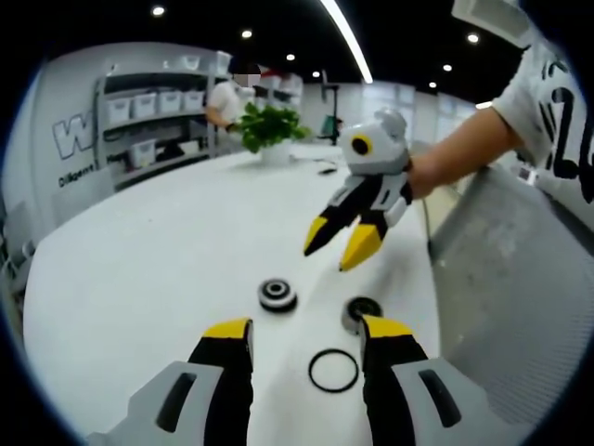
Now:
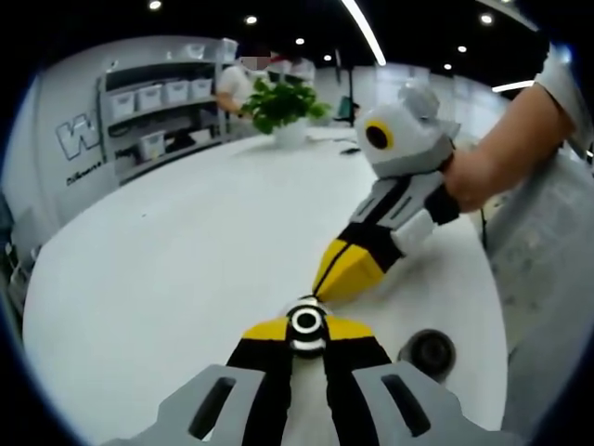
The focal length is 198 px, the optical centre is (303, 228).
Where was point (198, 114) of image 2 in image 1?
[188, 125]
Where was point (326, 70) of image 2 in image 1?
[313, 86]
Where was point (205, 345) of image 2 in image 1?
[214, 306]
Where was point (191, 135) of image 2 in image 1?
[180, 145]
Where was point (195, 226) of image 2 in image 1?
[198, 230]
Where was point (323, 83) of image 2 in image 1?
[309, 99]
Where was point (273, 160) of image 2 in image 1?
[259, 177]
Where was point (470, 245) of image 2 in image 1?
[415, 247]
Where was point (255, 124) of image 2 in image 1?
[244, 143]
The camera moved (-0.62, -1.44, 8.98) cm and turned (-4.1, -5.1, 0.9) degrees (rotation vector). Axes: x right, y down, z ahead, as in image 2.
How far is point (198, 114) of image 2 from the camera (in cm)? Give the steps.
Match in image 1: (188, 125)
Lens distortion: too large to triangulate
Depth by eye ≈ 219.8 cm
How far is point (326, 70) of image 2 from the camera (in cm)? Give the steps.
Match in image 1: (313, 86)
Lens distortion: too large to triangulate
Depth by eye ≈ 392.8 cm
